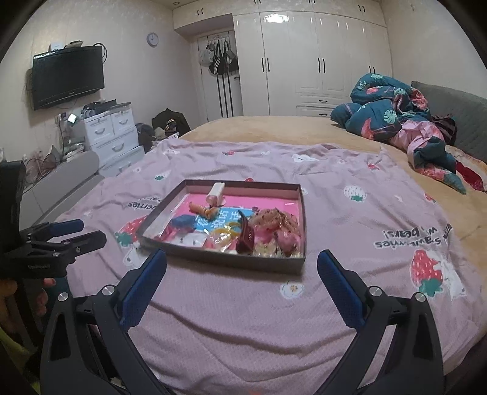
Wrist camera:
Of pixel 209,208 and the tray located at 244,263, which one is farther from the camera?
Pixel 209,208

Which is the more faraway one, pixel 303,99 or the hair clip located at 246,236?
Pixel 303,99

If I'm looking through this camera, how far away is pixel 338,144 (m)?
0.827 meters

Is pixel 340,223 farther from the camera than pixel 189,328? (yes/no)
Yes

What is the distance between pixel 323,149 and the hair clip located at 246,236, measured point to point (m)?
0.533 meters

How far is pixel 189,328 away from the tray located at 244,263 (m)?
0.126 meters

